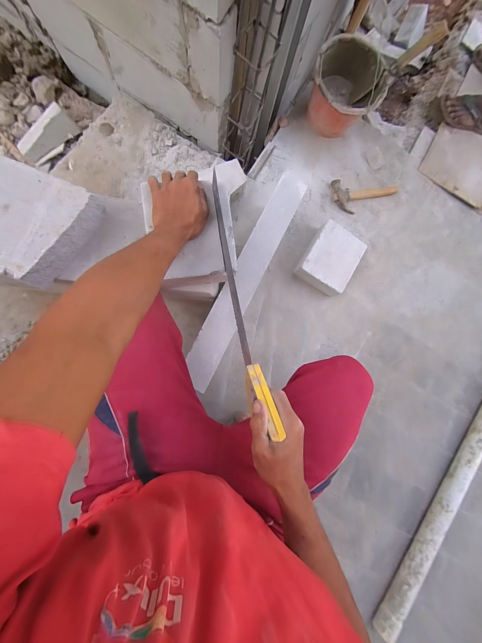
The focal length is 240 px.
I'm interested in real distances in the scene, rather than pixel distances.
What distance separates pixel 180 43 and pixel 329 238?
0.618 metres

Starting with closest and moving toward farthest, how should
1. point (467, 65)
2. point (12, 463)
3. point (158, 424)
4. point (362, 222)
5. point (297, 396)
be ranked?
point (12, 463) → point (158, 424) → point (297, 396) → point (362, 222) → point (467, 65)

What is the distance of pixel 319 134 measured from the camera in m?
0.828

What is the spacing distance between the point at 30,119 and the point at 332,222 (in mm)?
1065

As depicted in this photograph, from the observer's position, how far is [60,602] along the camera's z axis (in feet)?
0.423

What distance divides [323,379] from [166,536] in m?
0.376

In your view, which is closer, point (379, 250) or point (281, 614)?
point (281, 614)

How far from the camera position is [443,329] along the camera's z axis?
0.872 meters

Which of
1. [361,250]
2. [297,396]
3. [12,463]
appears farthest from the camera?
[361,250]

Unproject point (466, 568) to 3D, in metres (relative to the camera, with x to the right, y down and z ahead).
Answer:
(0.780, 0.853, 0.841)

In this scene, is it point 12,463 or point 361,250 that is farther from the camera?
point 361,250

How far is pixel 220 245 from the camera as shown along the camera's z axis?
47.9 centimetres

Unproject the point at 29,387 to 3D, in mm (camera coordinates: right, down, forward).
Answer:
(-148, 46, 170)

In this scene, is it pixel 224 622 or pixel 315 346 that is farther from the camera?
pixel 315 346

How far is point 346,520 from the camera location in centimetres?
74.0

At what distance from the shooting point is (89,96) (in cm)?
98.3

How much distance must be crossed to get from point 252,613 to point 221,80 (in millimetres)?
957

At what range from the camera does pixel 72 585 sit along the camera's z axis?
140 millimetres

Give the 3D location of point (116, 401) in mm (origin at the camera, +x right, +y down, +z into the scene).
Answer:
(-203, 130, 396)

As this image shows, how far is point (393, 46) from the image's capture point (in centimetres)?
111.5

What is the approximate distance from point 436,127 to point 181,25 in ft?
3.291

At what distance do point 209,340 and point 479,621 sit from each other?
52.30 inches

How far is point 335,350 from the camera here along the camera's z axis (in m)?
0.827
